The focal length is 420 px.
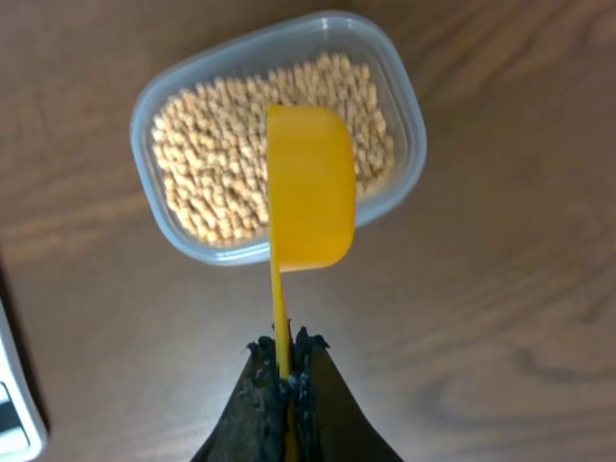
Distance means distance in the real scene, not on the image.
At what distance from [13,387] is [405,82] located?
1.074 ft

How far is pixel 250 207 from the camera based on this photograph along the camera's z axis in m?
0.24

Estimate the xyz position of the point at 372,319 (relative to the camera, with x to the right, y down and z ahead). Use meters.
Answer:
(0.045, 0.062, 0.303)

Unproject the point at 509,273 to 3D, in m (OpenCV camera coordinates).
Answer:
(0.140, 0.030, 0.304)

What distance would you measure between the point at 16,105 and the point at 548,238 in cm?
40.5

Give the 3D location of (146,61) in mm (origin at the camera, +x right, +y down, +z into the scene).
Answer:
(-122, -128, 306)

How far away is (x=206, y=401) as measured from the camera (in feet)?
0.99

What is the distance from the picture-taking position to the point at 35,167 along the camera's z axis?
30.4 centimetres

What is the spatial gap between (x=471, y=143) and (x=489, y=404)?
18.4cm

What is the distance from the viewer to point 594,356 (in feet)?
0.99

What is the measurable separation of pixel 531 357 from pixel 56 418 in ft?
1.14

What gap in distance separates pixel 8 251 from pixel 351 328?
26.4 centimetres

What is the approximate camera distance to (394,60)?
0.764 feet

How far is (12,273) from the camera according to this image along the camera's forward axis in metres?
0.30

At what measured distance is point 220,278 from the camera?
303mm

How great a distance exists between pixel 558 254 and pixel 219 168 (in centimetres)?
24.0

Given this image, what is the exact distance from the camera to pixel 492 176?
30.6 cm

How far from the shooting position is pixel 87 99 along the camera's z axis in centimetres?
30.5
